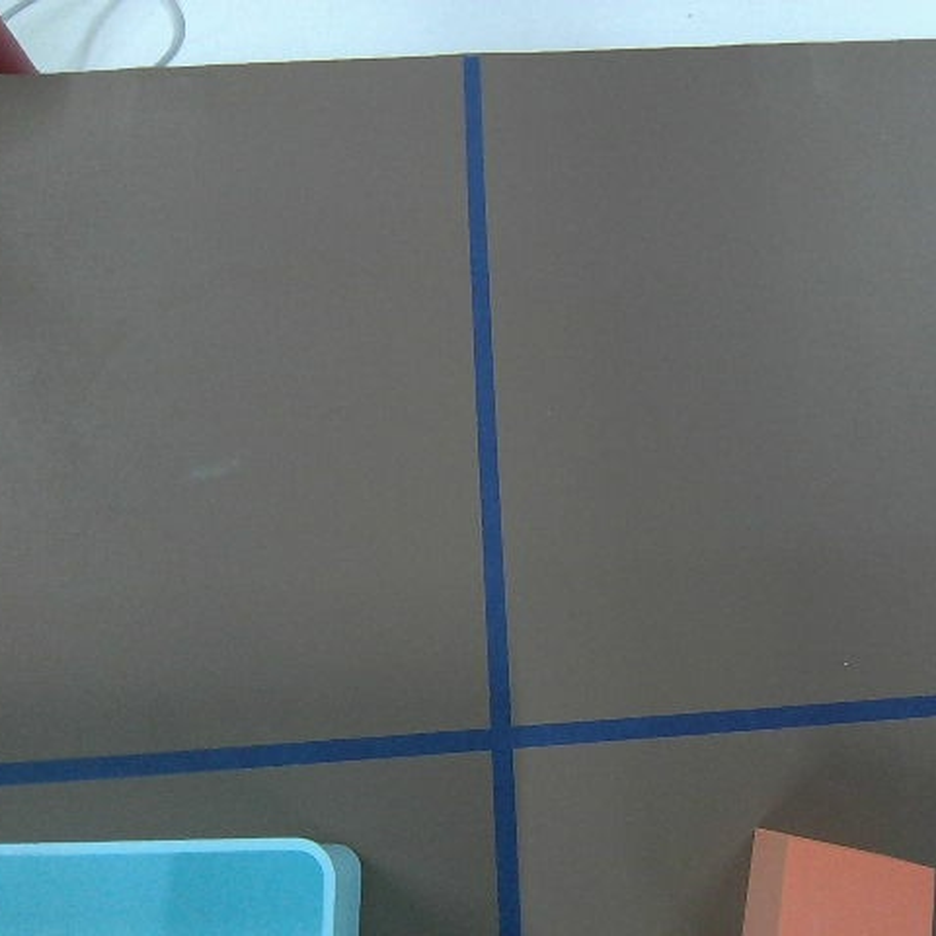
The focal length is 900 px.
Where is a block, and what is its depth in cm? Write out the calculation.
Location: (812, 888)
Endpoints: (749, 882), (932, 898)
Size in pixels = √((932 − 749)² + (898 − 882)²) = 184 px
Physical size ≈ 7.7 cm
Depth = focal length × physical size / size in pixels = 900 × 7.7 / 184 = 37.7 cm
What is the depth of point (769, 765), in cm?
42.9
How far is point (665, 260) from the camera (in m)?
0.509
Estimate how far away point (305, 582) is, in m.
0.448
